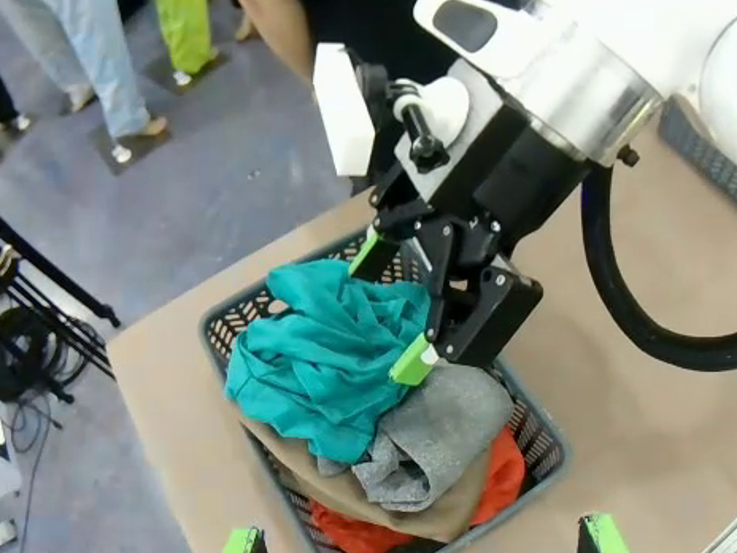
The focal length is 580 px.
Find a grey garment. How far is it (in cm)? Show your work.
Location: (448, 423)
Opposite edges: (398, 406), (462, 471)
Span in pixels = √((462 - 398)² + (471 - 406)²) = 91 px
Real span ≈ 6.9 cm
Depth = focal length × real span / span in pixels = 580 × 6.9 / 91 = 44.0 cm
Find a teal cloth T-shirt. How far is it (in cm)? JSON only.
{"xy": [310, 367], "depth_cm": 39.8}
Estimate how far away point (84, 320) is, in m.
1.703
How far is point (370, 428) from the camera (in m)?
0.416
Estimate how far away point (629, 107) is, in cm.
24.9
